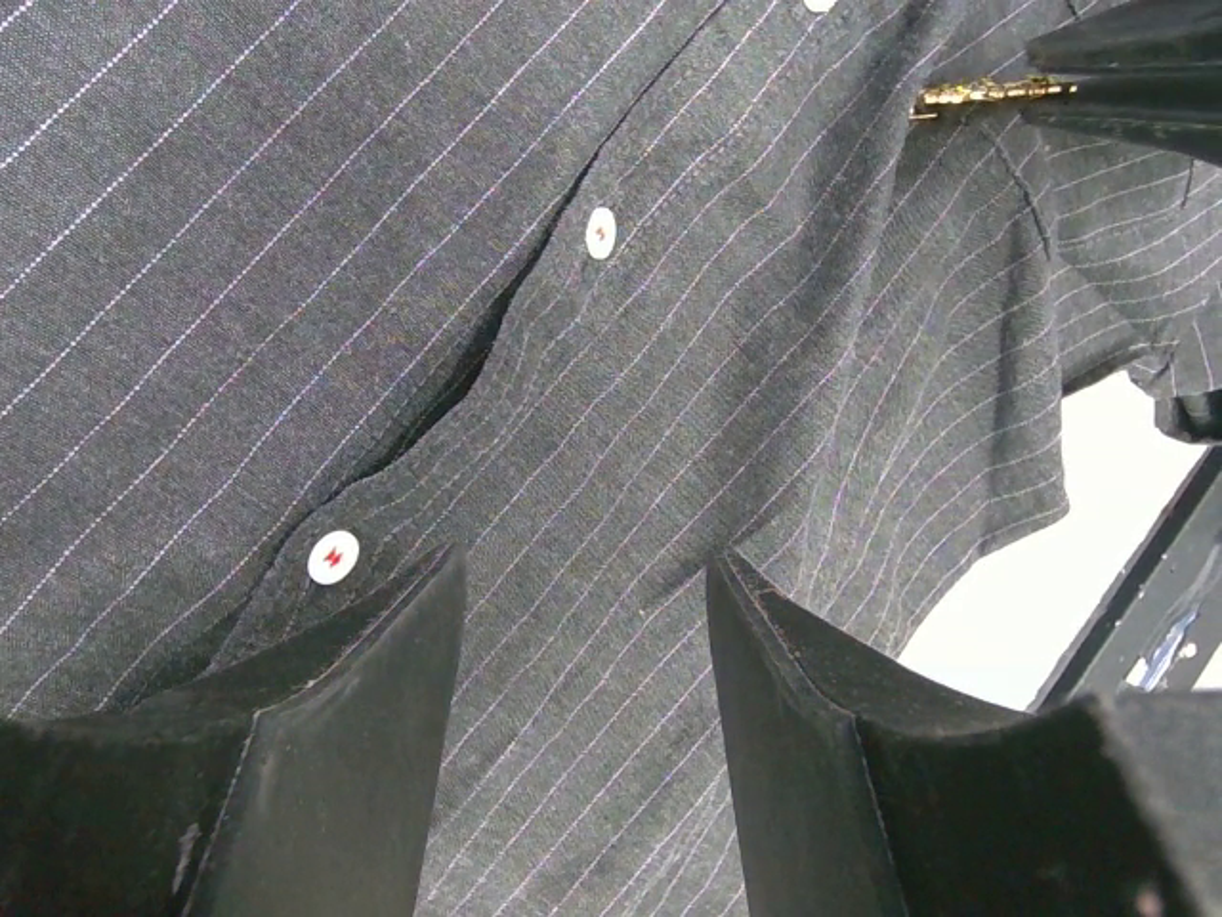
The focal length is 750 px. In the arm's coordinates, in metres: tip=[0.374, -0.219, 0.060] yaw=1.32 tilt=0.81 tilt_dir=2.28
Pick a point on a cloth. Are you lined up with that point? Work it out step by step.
Cloth: at (308, 300)
Spot straight below the gripper: (509, 514)
Error right in the picture ≈ -0.042 m
Error up in the picture ≈ 0.051 m
Picture right, in the arm's axes = (cos(yaw), sin(yaw)) = (cos(1.32), sin(1.32)) = (0.248, 0.969)
Picture up, in the arm's axes = (-sin(yaw), cos(yaw)) = (-0.969, 0.248)
Move = error right * picture right + error up * picture up = -0.042 * (0.248, 0.969) + 0.051 * (-0.969, 0.248) = (-0.060, -0.028) m
Target = tip + move = (0.374, -0.219) + (-0.060, -0.028) = (0.314, -0.247) m
Distance to move = sqrt((-0.060)^2 + (-0.028)^2) = 0.066 m
Lined up (within 0.02 m)? 0.066 >= 0.02, so no
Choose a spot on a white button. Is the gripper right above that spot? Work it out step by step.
White button: at (333, 558)
Spot straight below the gripper: (509, 514)
Error right in the picture ≈ -0.043 m
Error up in the picture ≈ -0.001 m
Picture right, in the arm's axes = (cos(yaw), sin(yaw)) = (cos(1.32), sin(1.32)) = (0.248, 0.969)
Picture up, in the arm's axes = (-sin(yaw), cos(yaw)) = (-0.969, 0.248)
Move = error right * picture right + error up * picture up = -0.043 * (0.248, 0.969) + (-0.001) * (-0.969, 0.248) = (-0.010, -0.042) m
Target = tip + move = (0.374, -0.219) + (-0.010, -0.042) = (0.364, -0.261) m
Distance to move = sqrt((-0.010)^2 + (-0.042)^2) = 0.043 m
Lined up (within 0.02 m)? 0.043 >= 0.02, so no
